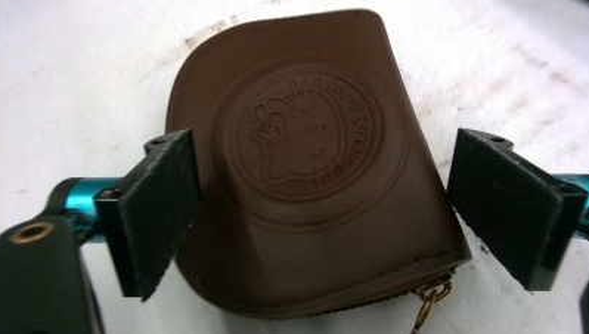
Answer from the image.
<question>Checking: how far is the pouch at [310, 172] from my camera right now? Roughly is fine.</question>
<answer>4 inches</answer>
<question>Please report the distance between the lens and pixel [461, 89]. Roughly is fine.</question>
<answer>5 inches</answer>
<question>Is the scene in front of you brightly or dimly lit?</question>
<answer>Brightly lit</answer>
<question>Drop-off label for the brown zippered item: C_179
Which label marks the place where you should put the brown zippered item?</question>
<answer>The brown zippered item should go to the place labelled C_179.</answer>
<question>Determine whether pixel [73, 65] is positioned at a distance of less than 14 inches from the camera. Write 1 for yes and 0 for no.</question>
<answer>1</answer>
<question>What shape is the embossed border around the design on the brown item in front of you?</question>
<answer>Circular</answer>
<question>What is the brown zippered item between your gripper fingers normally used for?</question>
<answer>It is normally used for holding small items such as money and cards.</answer>
